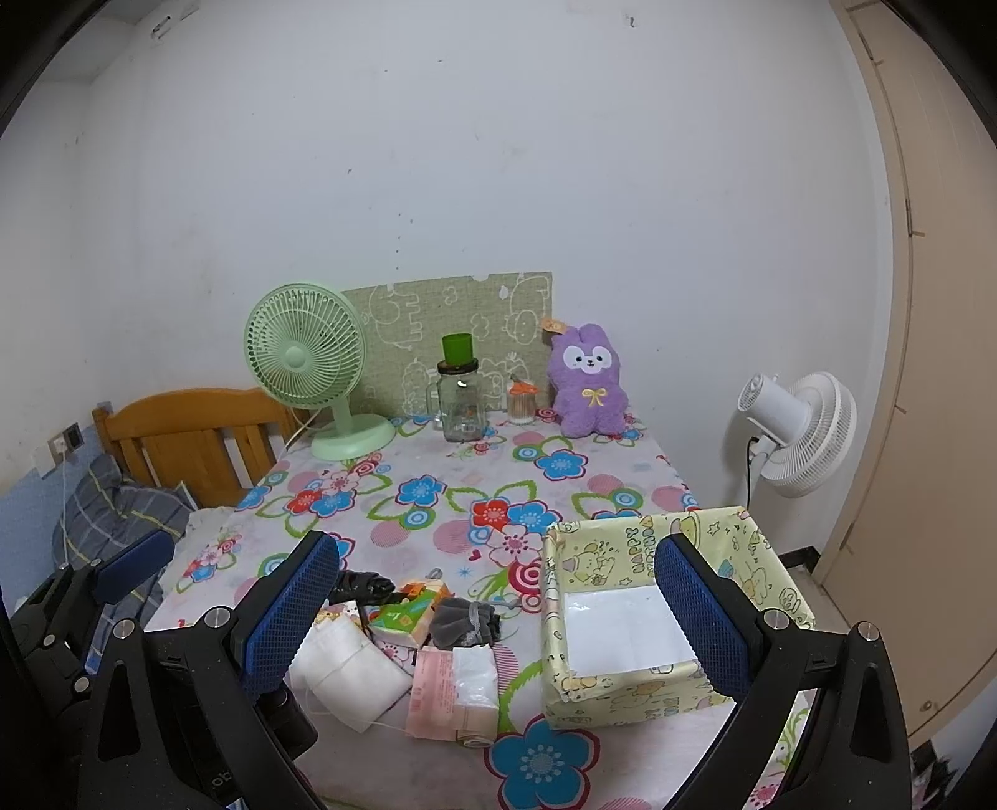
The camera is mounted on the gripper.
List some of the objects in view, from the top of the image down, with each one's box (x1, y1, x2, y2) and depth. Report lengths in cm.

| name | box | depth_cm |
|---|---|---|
| green desk fan | [244, 284, 396, 461] | 52.5 |
| purple plush toy | [548, 324, 628, 438] | 66.8 |
| glass jar | [426, 359, 487, 442] | 65.7 |
| white electric fan | [738, 372, 856, 497] | 59.1 |
| small orange lidded jar | [507, 380, 538, 425] | 70.5 |
| wooden headboard | [93, 388, 297, 507] | 81.3 |
| yellow fabric storage box | [542, 507, 814, 728] | 32.3 |
| white tissue pack | [287, 617, 412, 733] | 24.6 |
| pink tissue pack | [406, 647, 498, 747] | 24.0 |

